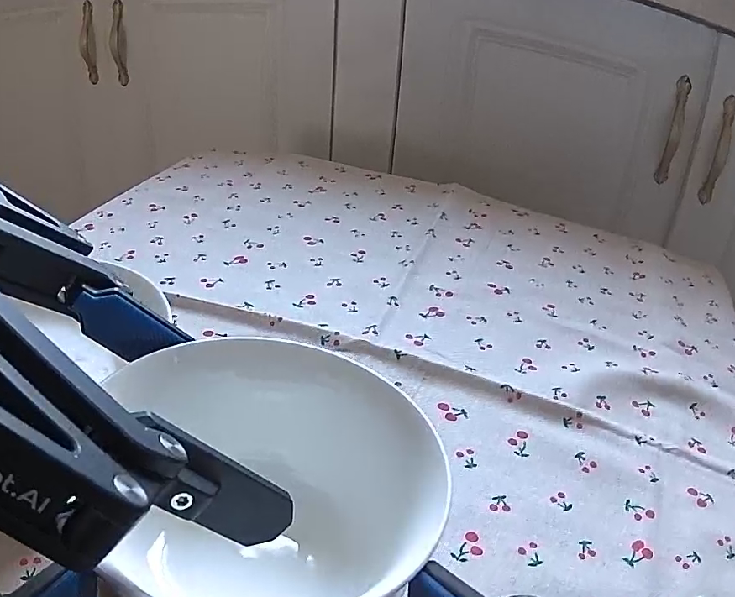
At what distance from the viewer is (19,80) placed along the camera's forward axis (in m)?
0.946

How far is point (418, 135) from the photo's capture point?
81.2cm

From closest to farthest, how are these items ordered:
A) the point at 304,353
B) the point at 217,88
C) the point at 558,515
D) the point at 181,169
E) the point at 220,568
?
the point at 220,568
the point at 304,353
the point at 558,515
the point at 181,169
the point at 217,88

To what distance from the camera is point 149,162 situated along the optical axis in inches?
37.75

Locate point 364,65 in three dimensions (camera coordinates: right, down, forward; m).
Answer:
(0.005, -0.306, 0.785)

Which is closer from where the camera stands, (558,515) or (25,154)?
(558,515)

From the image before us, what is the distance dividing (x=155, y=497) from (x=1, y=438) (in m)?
0.042

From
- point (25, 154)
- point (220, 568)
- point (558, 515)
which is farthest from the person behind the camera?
point (25, 154)

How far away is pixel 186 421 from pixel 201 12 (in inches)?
31.02

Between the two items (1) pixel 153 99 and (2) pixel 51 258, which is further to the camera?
(1) pixel 153 99

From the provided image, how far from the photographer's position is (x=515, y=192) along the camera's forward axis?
2.642 feet

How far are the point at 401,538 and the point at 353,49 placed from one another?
0.736m

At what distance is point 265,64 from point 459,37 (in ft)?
0.873

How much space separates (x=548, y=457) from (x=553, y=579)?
0.077m

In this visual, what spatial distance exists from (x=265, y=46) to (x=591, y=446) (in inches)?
27.25

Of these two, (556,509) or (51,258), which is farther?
(556,509)

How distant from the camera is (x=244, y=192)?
57.2 centimetres

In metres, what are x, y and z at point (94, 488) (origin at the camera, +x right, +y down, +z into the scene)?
(-0.042, 0.029, 0.087)

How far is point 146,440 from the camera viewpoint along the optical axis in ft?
0.371

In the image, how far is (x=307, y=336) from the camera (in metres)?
0.379

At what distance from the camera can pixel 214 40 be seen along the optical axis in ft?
2.701

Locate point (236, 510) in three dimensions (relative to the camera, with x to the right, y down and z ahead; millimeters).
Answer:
(-29, 48, 135)

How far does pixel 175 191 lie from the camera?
571 millimetres
